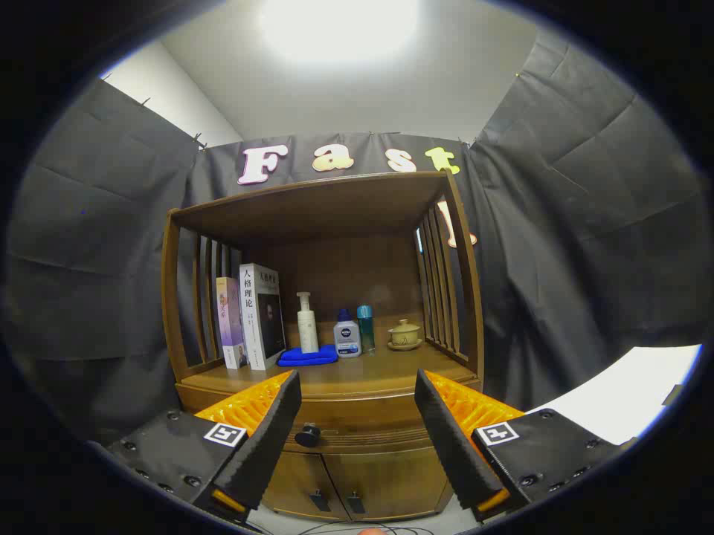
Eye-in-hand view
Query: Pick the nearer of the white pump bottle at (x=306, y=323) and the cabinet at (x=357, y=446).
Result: the cabinet
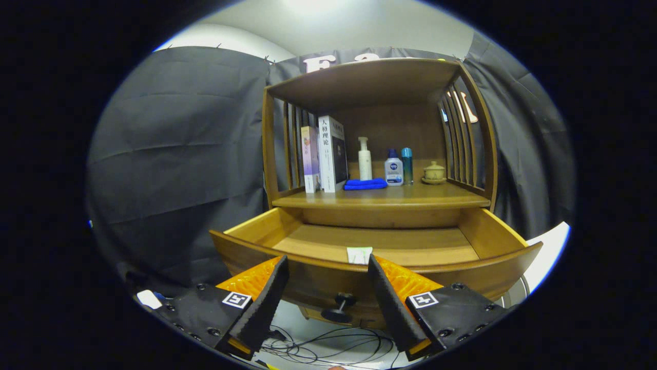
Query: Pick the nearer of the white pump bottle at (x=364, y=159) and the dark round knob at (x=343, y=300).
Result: the dark round knob
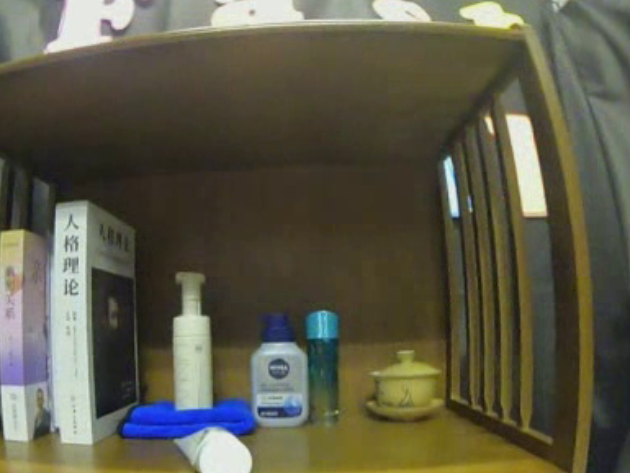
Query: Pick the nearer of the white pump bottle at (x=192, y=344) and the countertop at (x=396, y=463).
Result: the countertop
